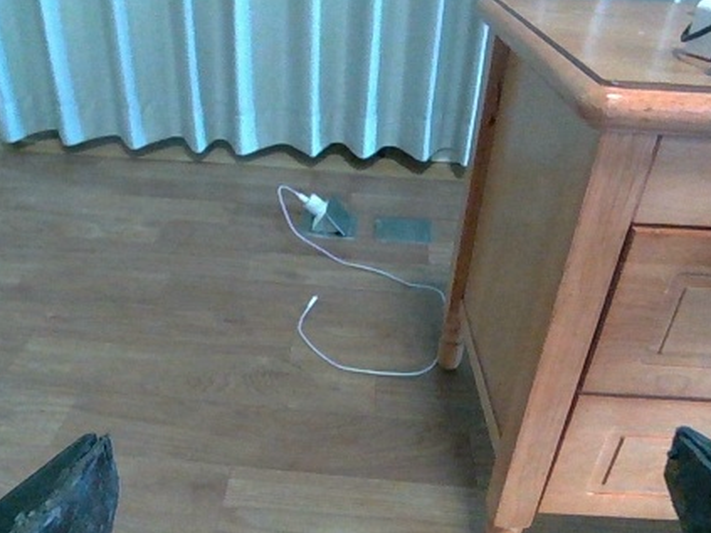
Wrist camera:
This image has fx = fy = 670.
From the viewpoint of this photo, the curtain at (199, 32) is 5 ft away.
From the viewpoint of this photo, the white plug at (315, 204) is 5 ft away.
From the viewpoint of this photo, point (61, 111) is 5 ft away.
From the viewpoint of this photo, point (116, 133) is 6 ft away.
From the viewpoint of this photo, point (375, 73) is 5 ft away.
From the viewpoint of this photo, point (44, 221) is 4 ft away.
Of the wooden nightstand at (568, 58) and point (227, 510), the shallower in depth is the wooden nightstand at (568, 58).
